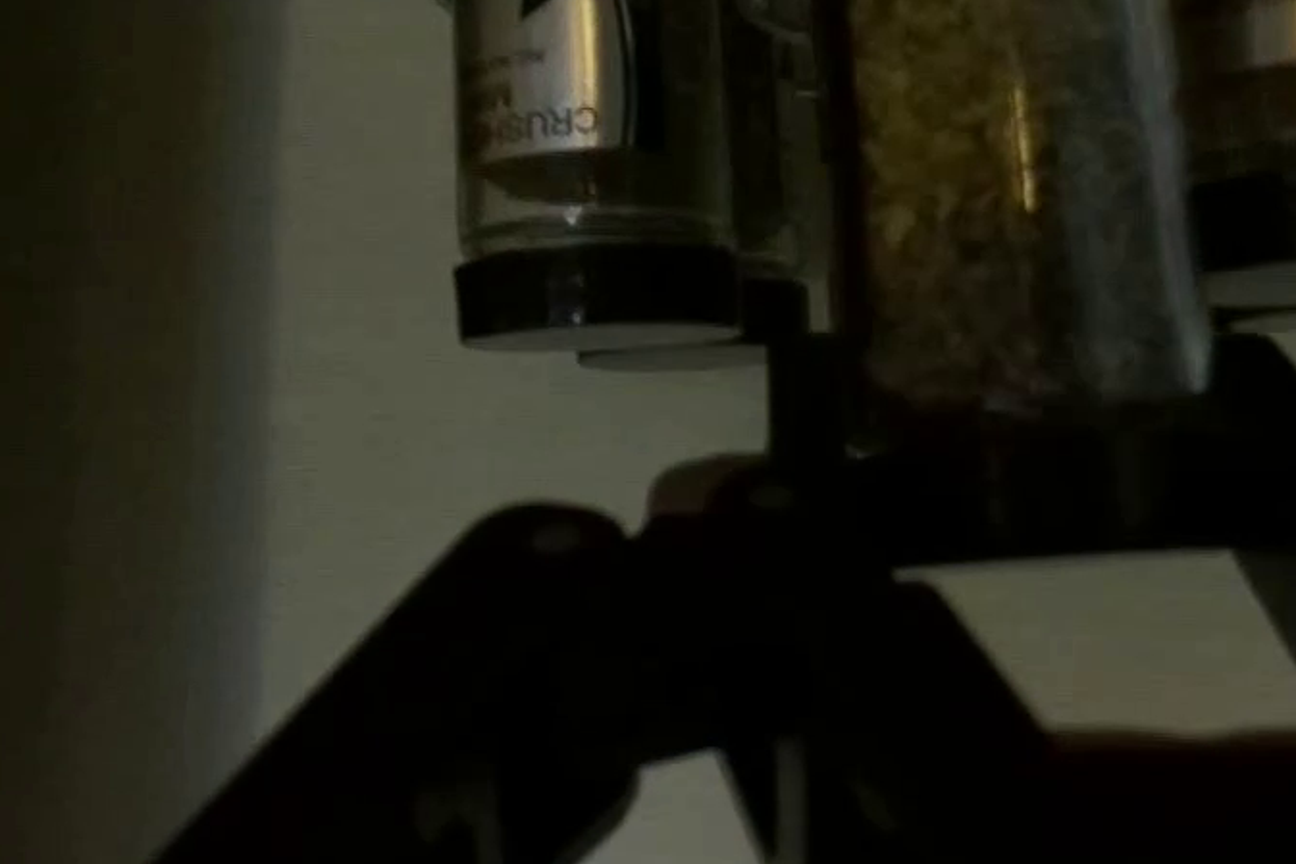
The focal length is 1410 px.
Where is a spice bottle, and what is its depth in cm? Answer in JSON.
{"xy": [588, 6], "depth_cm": 20.9}
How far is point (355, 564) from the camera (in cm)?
29.8
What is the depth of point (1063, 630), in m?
0.331
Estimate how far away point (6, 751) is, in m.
0.285
